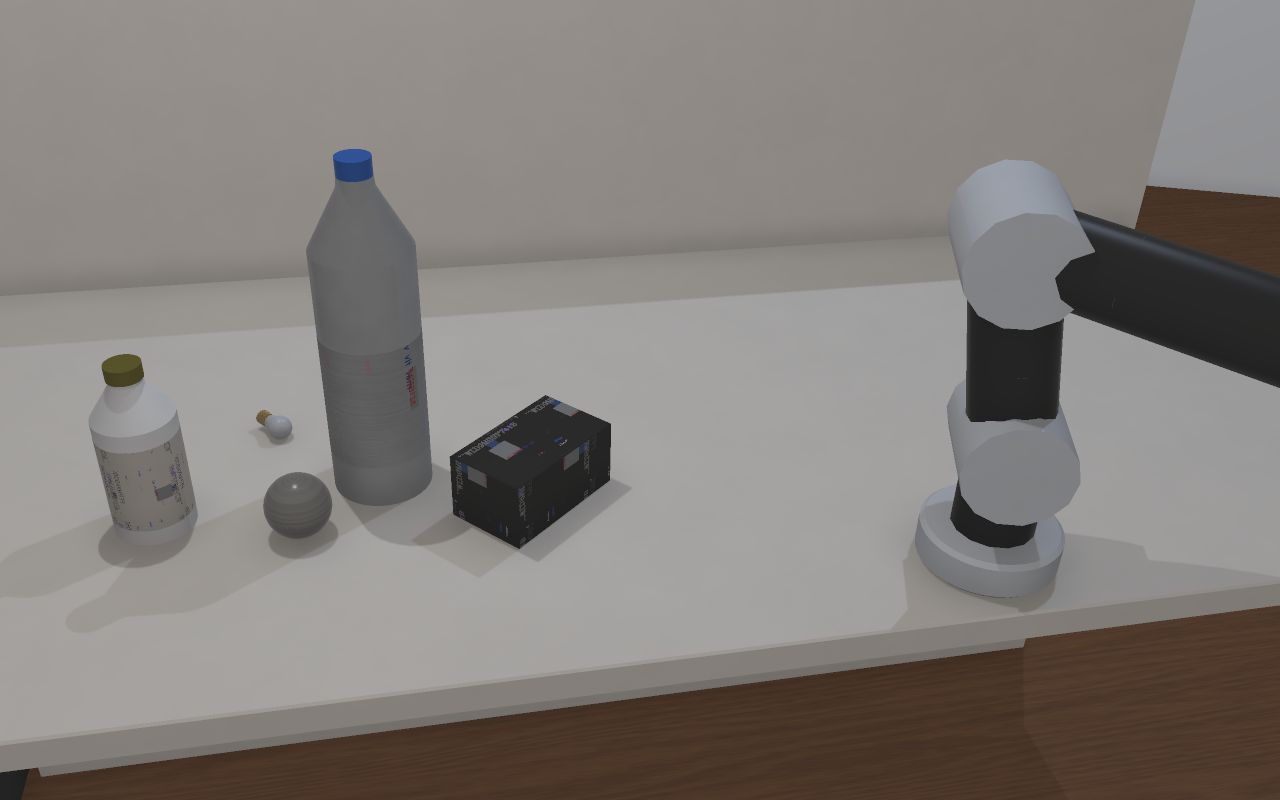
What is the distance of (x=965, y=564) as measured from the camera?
1.013 meters

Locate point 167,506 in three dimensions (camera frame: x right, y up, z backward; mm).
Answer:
(-395, -89, -1036)

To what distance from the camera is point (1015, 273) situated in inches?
34.50

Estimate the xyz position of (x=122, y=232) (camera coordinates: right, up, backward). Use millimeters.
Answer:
(-584, 189, -1399)

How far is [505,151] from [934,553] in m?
0.707

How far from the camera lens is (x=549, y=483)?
3.478 ft

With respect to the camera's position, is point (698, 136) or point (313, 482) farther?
point (698, 136)

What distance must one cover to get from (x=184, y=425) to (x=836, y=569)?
0.637 meters

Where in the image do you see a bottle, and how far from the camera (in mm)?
(141, 456), 1001 mm

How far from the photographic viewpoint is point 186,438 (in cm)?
118.2

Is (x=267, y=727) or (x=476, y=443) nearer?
(x=267, y=727)

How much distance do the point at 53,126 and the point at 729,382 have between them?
2.527ft

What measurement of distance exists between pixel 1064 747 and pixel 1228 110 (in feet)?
8.278

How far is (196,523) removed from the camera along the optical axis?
1074mm

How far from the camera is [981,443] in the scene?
3.134 feet

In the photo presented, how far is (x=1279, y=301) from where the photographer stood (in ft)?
2.668

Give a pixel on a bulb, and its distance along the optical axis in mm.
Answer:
(275, 424), 1171 mm

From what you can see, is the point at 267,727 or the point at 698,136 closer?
the point at 267,727

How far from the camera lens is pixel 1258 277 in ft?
2.715
